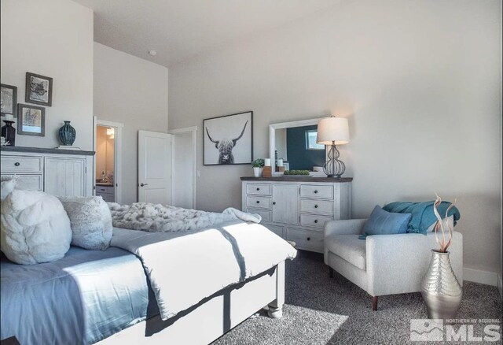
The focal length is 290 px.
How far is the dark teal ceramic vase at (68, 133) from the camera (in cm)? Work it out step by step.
Endpoints: (67, 120), (67, 146)
Physical span ~ 29.8 cm
Span in pixels = 146 - 120 = 26 px
Depth = focal length * physical span / span in pixels = 290 * 29.8 / 26 = 332.4 cm
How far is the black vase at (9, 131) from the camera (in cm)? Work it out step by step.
Endpoints: (8, 120), (7, 145)
Physical span ~ 23.9 cm
Span in pixels = sqrt((8 - 7)**2 + (145 - 120)**2) = 25 px
Depth = focal length * physical span / span in pixels = 290 * 23.9 / 25 = 277.2 cm
